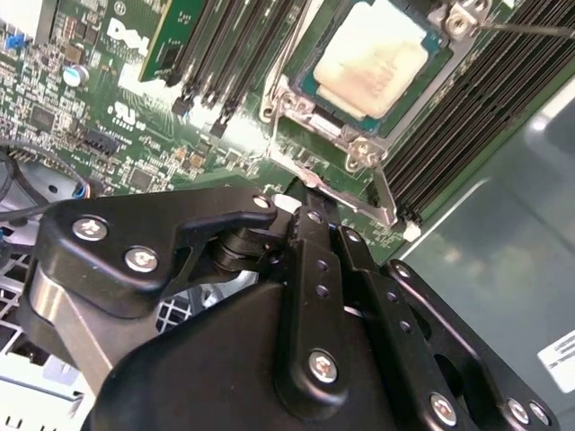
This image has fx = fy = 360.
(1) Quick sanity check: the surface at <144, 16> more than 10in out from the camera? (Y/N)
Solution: N.
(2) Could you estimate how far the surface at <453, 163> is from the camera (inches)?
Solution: 7.9in.
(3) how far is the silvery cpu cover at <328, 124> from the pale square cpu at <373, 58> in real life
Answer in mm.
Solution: 38mm.
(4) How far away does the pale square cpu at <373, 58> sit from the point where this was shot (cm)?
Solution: 16.4cm.
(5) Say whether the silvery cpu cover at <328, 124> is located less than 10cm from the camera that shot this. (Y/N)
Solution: N.
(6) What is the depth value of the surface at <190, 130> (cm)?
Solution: 19.3cm.
